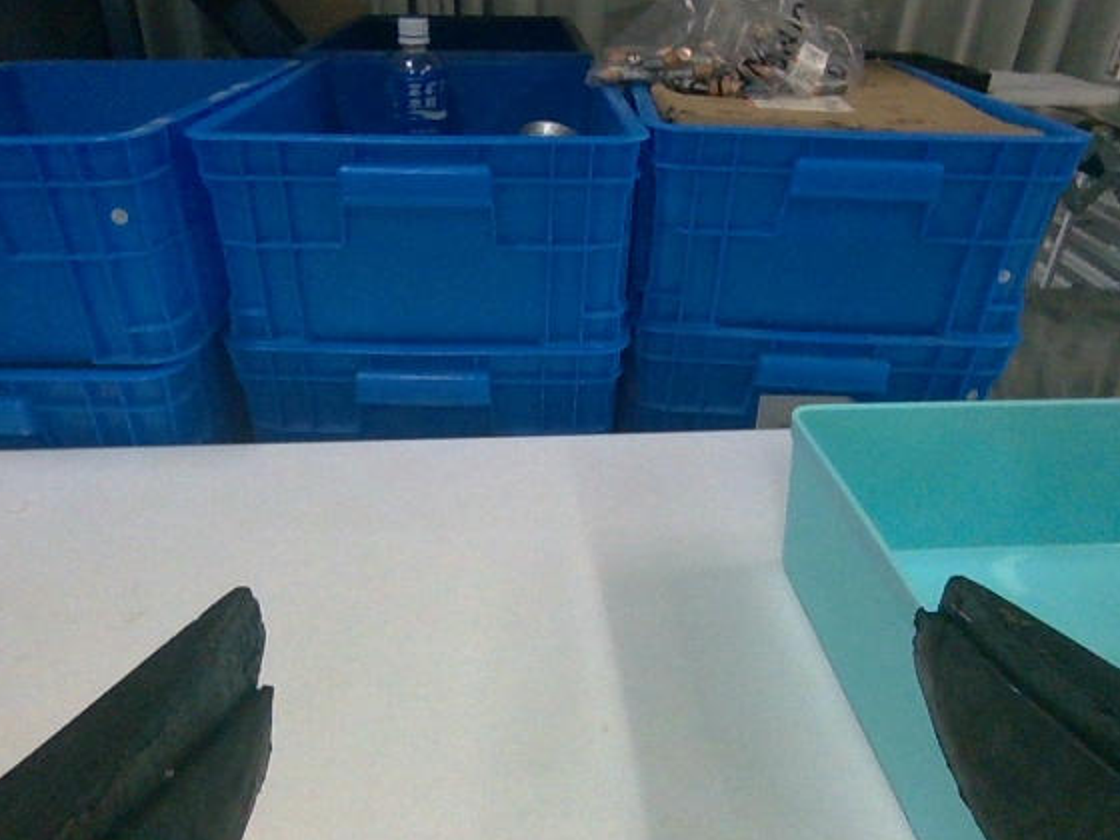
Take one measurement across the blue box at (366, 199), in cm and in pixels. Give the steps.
Physical size: about 29.0 cm
Opposite edges: (214, 198), (630, 201)
Size in the image = sqrt((630 - 214)^2 + (201 - 198)^2) = 416 px
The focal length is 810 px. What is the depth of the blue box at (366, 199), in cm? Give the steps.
Depth = focal length * physical size / size in the image = 810 * 29.0 / 416 = 56.5 cm
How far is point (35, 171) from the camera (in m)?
0.51
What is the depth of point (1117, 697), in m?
0.08
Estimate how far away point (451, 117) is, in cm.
90.1
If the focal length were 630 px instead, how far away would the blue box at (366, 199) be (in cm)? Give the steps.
Depth = focal length * physical size / size in the image = 630 * 29.0 / 416 = 43.9 cm
